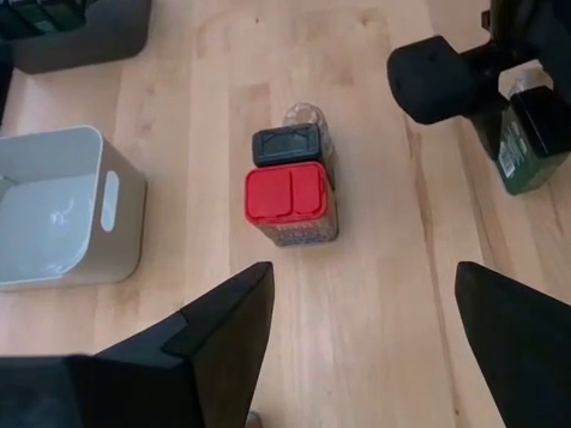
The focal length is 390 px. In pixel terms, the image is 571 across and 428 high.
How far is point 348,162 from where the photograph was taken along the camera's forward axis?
0.388 meters

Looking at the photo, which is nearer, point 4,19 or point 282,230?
point 282,230

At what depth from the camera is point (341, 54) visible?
1.417 feet

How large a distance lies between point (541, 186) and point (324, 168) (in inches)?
8.00

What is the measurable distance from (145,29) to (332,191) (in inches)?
13.28

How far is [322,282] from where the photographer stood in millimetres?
355

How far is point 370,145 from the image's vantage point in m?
0.388

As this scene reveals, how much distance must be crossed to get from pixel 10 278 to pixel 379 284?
1.264 ft

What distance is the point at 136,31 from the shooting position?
0.482 m

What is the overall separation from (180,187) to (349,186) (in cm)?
18.0

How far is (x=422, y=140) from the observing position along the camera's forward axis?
1.229 feet

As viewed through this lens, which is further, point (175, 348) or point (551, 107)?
point (551, 107)

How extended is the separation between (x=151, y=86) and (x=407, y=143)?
310 millimetres

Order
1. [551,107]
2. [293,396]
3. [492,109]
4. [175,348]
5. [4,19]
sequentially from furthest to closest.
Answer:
[4,19], [293,396], [551,107], [492,109], [175,348]

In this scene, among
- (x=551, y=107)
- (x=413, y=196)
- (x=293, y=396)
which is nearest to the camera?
(x=551, y=107)

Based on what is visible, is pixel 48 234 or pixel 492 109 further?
pixel 48 234

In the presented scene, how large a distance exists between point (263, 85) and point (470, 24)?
23.8 cm

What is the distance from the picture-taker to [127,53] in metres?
0.497

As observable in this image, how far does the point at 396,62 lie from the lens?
253 millimetres

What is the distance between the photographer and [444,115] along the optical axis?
0.773 feet

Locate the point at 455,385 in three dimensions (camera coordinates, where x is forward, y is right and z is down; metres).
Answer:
(0.300, 0.138, 0.139)

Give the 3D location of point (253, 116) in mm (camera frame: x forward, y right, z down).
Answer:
(433, -34, -106)

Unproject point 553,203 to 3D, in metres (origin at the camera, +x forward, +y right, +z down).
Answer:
(0.324, 0.241, -0.010)
